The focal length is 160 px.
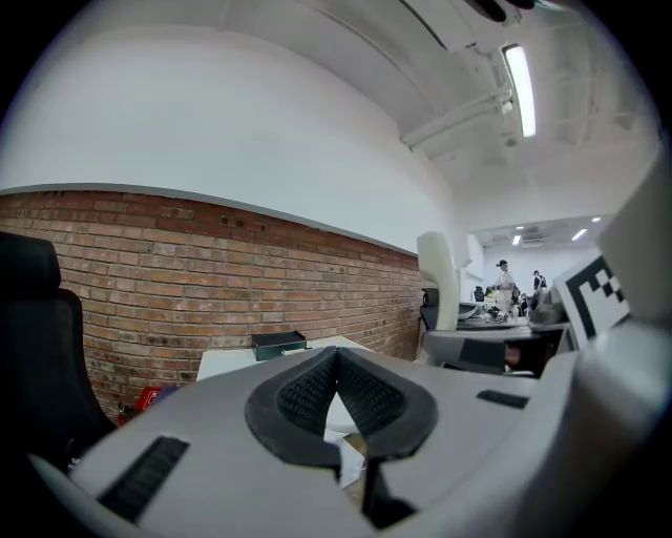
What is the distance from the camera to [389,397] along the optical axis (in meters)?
0.060

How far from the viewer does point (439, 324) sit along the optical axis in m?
0.139

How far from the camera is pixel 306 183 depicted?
2.580 feet

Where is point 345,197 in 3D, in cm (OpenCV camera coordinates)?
(6.3, -45.8, 95.1)

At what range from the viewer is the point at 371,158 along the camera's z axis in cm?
114.7

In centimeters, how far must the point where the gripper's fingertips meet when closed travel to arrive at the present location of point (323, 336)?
94.1

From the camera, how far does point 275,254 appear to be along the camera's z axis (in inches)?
32.19

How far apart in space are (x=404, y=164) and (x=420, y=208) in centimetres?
53.6

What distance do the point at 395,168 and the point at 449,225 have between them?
1703mm

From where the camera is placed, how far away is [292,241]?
878 millimetres

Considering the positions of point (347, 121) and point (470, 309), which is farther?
point (470, 309)

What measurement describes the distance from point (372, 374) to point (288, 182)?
86.0 centimetres

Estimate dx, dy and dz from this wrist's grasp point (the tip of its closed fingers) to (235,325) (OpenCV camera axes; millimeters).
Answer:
(-498, 221, 567)

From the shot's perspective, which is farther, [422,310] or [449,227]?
[449,227]

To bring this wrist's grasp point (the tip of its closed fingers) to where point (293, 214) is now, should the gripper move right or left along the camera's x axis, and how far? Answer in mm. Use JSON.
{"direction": "left", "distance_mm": 217}

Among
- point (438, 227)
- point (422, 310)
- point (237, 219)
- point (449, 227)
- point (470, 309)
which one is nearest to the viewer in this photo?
point (237, 219)

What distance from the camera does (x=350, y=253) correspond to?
112.8cm

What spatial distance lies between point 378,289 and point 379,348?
20.73 inches

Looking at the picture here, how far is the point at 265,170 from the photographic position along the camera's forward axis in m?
0.655

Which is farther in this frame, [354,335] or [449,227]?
[449,227]

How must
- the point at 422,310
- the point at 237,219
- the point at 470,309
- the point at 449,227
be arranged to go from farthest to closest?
1. the point at 449,227
2. the point at 470,309
3. the point at 422,310
4. the point at 237,219

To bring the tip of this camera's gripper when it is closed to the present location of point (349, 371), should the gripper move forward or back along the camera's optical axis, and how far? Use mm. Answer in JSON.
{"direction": "back", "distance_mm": 19}

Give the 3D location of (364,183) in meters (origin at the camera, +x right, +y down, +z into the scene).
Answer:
(0.212, -0.632, 1.072)

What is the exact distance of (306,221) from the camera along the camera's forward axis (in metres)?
0.819

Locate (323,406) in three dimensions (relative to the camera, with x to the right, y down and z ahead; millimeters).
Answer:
(-8, 92, 87)

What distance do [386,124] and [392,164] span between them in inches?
25.67

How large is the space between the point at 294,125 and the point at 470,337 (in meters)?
1.178
